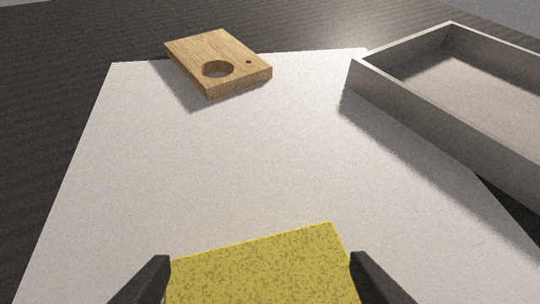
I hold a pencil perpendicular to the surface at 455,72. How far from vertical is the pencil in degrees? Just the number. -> 0
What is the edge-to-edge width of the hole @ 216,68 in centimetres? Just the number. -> 4.3
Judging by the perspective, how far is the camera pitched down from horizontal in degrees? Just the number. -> 47
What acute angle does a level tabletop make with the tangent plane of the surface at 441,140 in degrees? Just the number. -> 90
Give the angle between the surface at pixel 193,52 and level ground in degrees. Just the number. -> 0
